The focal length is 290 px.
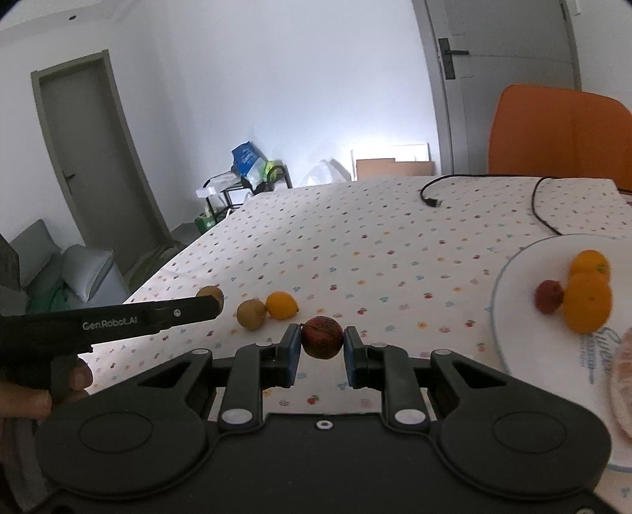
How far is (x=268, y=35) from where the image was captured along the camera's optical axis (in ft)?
4.532

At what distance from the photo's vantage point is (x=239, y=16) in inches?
52.43

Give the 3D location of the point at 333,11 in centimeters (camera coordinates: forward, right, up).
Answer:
(118.7, 4.7, 137.9)

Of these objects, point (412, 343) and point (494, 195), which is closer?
point (412, 343)

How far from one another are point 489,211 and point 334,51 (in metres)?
1.512

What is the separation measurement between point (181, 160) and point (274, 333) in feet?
7.964

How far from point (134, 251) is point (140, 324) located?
265.9 centimetres

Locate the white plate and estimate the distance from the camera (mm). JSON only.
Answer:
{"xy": [518, 316], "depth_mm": 160}

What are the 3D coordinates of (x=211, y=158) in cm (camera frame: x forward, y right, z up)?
(205.7, -87.3, 80.0)

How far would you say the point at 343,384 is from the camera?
18.3cm

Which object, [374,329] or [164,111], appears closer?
[374,329]

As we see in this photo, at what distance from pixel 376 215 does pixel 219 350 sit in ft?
0.826

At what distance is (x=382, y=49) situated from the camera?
124.6cm

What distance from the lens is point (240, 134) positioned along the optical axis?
1860mm

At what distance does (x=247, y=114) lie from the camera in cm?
175.5

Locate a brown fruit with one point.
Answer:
(209, 293)

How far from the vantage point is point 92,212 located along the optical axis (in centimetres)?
185.0

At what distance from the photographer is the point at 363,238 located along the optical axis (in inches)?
13.20
